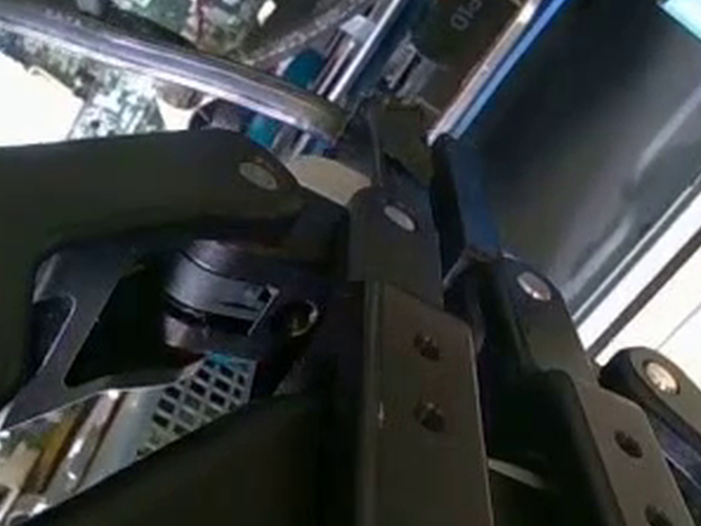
what is distance of the surface at 574,211 to the camera
(A) 23.1 cm
(B) 90.1 cm
(C) 45.6 cm
(A) 23.1 cm
Let me check the distance from the surface at 1,333 to the surface at 574,211.
(A) 18.0 cm
(B) 185.2 cm
(C) 39.1 cm
(D) 85.1 cm
(A) 18.0 cm
In this image, which is closer: the surface at 487,395 or the surface at 1,333?
(A) the surface at 487,395
(B) the surface at 1,333
(B) the surface at 1,333
Depth to the surface at 270,93, please.
(A) 3.2 cm
(B) 15.3 cm
(C) 5.4 cm
(D) 9.0 cm
(B) 15.3 cm
The surface at 487,395 from the surface at 671,159, distance?
(A) 5.3 cm
(B) 24.8 cm
(C) 11.5 cm
(C) 11.5 cm
